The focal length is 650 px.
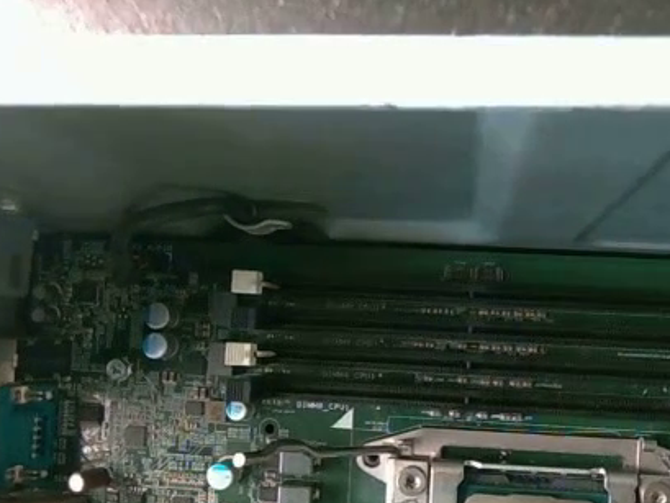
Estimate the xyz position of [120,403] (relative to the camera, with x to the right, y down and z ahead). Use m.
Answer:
(-0.067, 0.048, 0.209)

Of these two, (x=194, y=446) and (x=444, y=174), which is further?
(x=194, y=446)

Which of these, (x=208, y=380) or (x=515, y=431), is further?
(x=208, y=380)

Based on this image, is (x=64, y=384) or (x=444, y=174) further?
(x=64, y=384)

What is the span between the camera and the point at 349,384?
0.634ft

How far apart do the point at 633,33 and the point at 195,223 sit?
164 mm

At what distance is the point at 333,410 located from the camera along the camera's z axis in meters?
0.194

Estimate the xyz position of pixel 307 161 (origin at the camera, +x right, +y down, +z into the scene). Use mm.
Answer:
(-5, -18, 134)

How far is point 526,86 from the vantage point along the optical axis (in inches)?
1.85

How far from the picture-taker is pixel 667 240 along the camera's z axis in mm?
166

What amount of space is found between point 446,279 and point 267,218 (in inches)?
2.15

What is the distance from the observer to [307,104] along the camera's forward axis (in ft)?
0.167

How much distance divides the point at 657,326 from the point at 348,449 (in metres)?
0.097

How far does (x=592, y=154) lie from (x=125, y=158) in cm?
8.9

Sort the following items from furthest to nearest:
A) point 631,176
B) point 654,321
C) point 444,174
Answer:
point 654,321
point 444,174
point 631,176

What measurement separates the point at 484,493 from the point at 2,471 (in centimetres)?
14.7

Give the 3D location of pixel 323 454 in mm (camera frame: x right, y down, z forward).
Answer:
(-3, 61, 192)

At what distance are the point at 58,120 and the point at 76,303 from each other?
114 millimetres

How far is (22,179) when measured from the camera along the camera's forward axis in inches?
5.95

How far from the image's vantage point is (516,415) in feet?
0.597

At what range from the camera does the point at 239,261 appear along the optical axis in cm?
20.7

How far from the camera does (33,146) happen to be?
0.130m

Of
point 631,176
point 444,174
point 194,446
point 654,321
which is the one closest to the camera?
point 631,176
